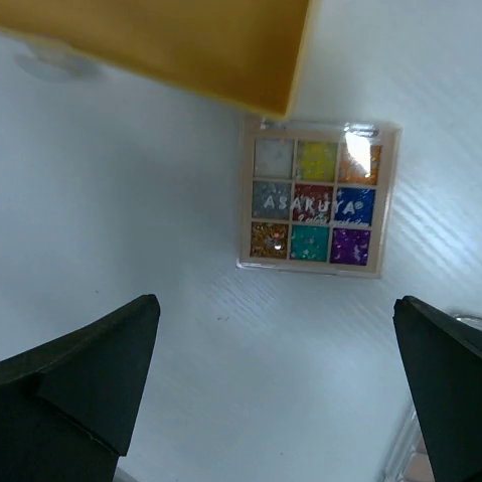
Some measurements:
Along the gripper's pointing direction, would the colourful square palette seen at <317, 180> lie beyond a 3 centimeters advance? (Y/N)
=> Y
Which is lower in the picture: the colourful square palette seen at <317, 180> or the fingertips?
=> the fingertips
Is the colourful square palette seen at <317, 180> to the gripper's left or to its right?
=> right
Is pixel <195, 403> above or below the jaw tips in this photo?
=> below
